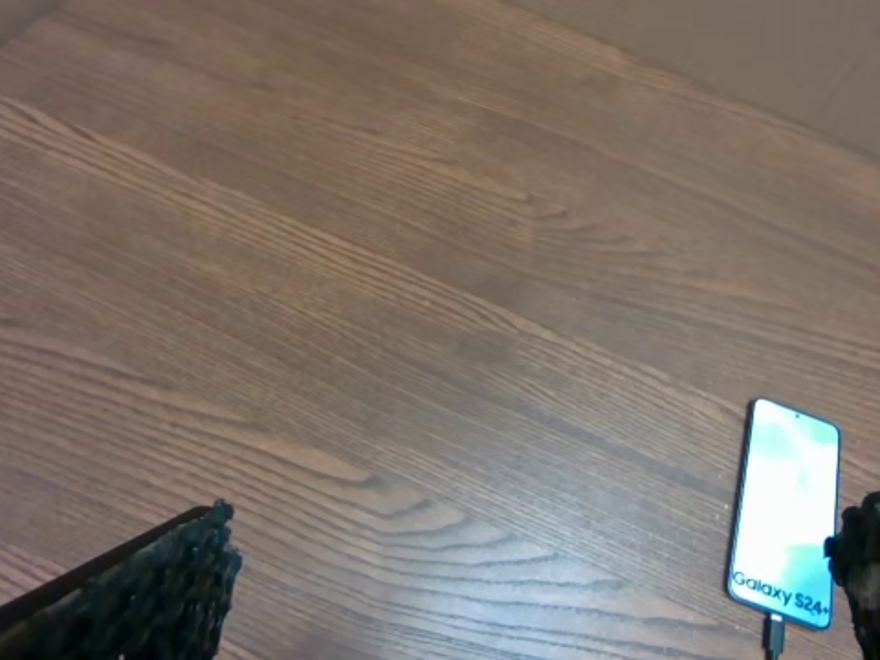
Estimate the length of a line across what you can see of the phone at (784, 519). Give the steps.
True size: about 15.4 cm
Edge pixels: (778, 614), (792, 409)
Size in pixels = sqrt((792 - 778)^2 + (614 - 409)^2) = 205 px
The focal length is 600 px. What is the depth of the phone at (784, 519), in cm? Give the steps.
Distance from the camera = focal length * true size / size in pixels = 600 * 15.4 / 205 = 45.1 cm
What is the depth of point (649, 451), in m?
0.446
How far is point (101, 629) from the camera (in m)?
0.067
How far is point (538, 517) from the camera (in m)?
0.408
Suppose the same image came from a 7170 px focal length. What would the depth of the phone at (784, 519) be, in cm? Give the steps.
Distance from the camera = focal length * true size / size in pixels = 7170 * 15.4 / 205 = 538.6 cm
